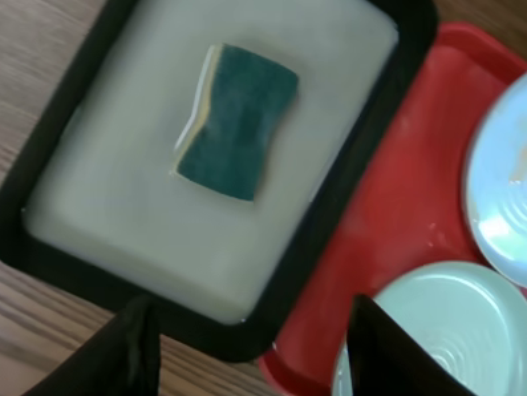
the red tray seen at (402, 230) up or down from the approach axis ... down
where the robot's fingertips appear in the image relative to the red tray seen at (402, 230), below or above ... below
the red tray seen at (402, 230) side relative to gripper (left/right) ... right
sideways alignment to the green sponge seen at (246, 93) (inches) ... left by 0.2
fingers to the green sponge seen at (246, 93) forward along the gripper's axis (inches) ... 7.5
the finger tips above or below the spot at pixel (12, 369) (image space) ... above
